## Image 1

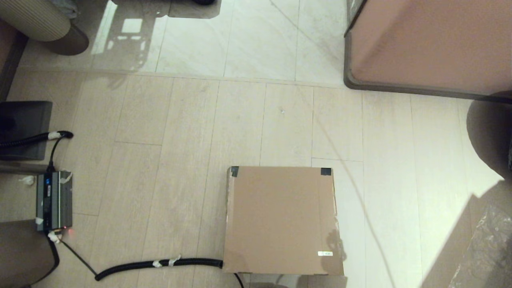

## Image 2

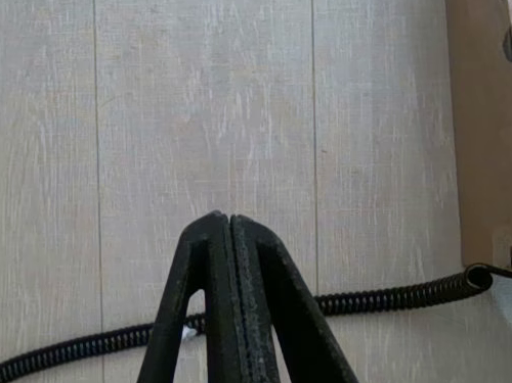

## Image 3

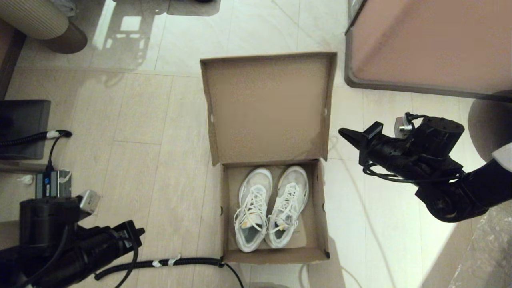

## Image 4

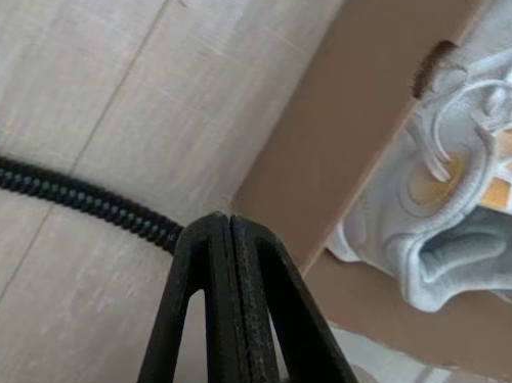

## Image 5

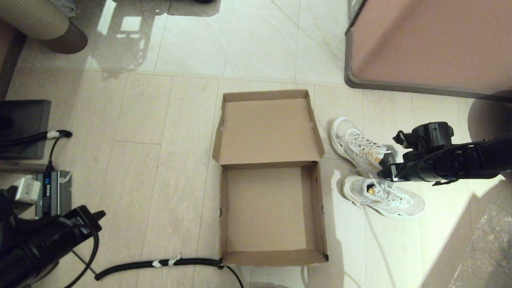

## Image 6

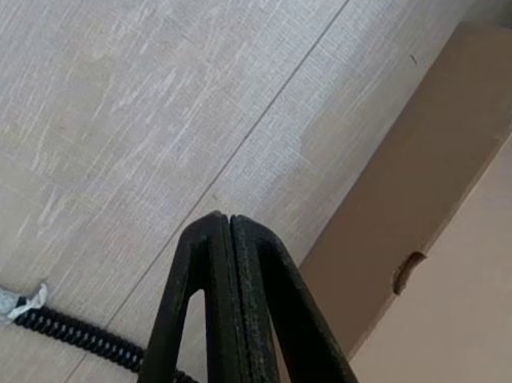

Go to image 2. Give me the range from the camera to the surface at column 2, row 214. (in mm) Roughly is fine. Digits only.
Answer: 634
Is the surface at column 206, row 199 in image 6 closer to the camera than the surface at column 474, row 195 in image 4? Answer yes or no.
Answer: no
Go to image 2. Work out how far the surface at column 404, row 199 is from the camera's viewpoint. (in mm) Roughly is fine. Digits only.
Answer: 628
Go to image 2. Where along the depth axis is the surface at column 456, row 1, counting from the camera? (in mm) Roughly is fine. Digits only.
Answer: 612
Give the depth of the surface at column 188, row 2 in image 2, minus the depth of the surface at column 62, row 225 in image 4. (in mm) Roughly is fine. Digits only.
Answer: 178
